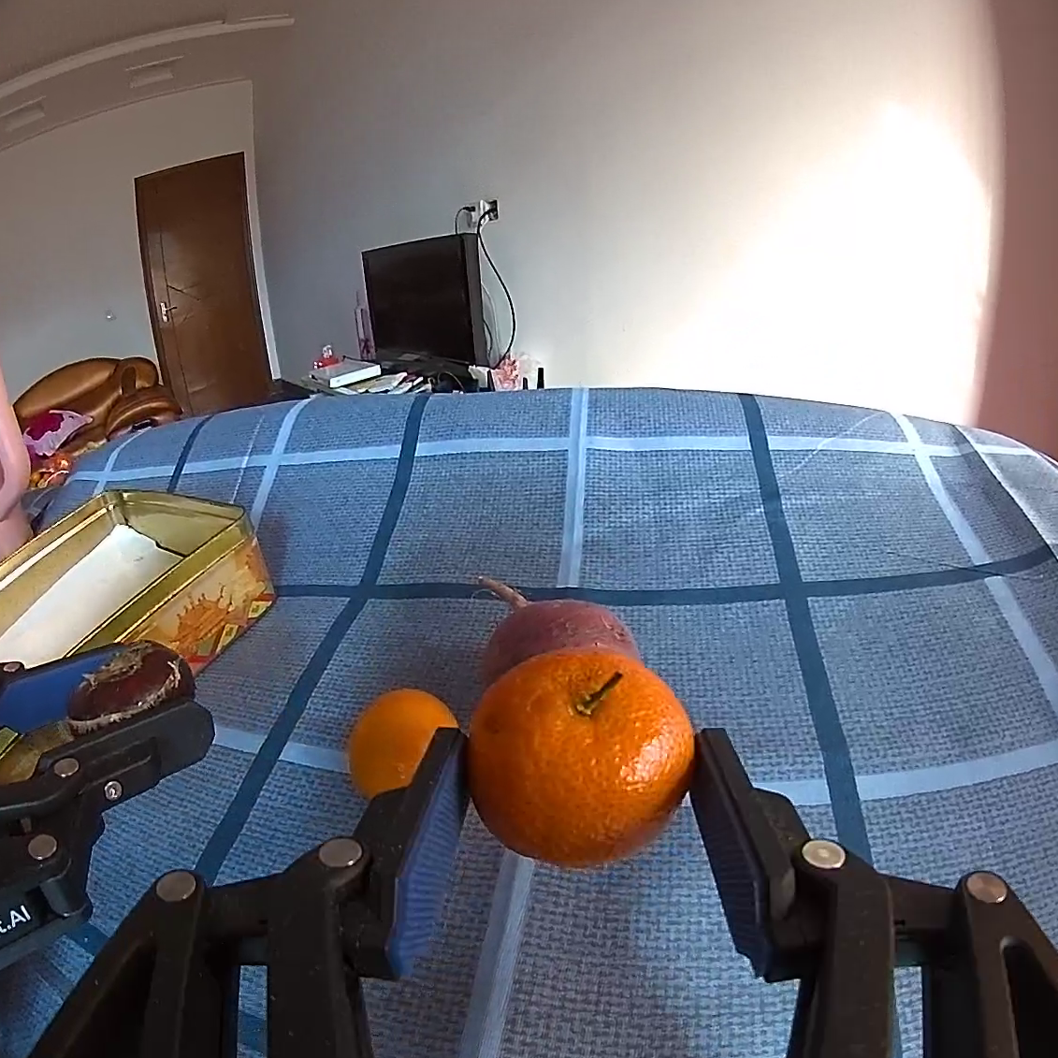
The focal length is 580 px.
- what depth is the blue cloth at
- Maybe 0.210 m.
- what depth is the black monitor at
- Maybe 1.707 m.
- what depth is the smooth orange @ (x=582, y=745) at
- Maybe 0.100 m.
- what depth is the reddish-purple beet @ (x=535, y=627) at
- Maybe 0.184 m.
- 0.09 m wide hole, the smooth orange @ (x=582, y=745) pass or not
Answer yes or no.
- Yes
